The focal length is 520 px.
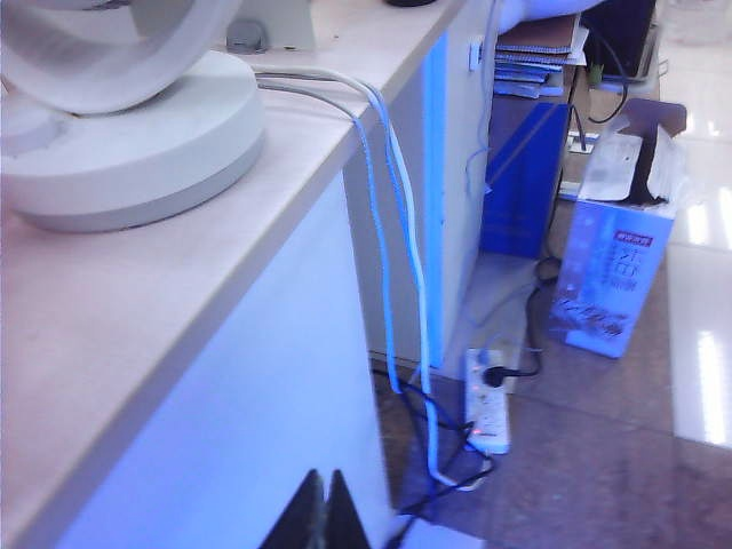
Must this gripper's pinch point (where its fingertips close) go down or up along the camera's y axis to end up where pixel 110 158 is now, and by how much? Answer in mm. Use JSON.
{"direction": "up", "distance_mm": 107}

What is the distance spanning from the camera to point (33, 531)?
0.691ft

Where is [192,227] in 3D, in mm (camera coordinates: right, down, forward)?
(-119, -30, 346)

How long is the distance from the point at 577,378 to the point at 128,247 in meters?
1.028

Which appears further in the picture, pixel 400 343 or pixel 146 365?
pixel 400 343

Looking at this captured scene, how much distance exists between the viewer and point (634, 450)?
0.998 meters

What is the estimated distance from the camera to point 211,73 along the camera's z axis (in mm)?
400

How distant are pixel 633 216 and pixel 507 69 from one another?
428mm

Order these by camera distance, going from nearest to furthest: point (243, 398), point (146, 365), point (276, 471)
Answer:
point (146, 365)
point (243, 398)
point (276, 471)

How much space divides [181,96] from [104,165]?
0.290 feet

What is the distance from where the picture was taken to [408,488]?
98.1cm

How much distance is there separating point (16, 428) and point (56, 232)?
15.8 cm

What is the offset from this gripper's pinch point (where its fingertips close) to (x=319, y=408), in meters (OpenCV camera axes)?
(-0.045, 0.101, 0.435)

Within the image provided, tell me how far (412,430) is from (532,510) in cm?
26.6

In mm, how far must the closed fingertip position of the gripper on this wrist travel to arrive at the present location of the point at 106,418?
188

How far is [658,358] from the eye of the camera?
1150 millimetres

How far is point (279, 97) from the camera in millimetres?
484

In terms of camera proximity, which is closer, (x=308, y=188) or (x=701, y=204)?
(x=308, y=188)

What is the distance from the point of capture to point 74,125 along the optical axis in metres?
0.351

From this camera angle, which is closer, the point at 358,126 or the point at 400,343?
the point at 358,126

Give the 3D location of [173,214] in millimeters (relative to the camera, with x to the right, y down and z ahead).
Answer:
(-135, -40, 353)

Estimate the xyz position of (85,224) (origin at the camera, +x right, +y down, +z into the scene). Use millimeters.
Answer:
(-187, -31, 340)

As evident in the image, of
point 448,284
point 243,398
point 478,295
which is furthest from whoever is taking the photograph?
point 478,295

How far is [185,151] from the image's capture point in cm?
33.2

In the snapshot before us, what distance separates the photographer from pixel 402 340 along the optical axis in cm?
112.2

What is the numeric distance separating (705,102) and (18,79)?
7.645 feet

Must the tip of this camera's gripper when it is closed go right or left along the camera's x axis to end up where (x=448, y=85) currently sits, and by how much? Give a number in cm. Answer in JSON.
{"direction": "right", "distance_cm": 12.1}
